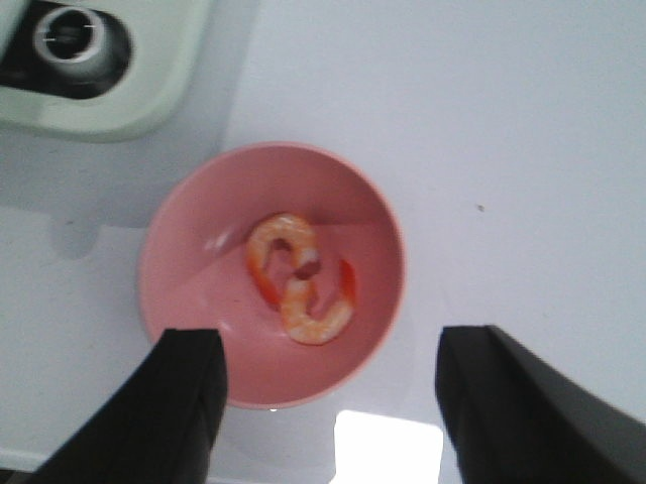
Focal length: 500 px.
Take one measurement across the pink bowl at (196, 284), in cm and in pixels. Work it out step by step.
Actual size ~ 13.1 cm
Opposite edges: (174, 190), (373, 351)
Size in pixels = sqrt((373 - 174)**2 + (351 - 190)**2) = 256 px
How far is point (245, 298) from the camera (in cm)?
30.0
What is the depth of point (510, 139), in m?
0.33
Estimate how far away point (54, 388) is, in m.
0.30
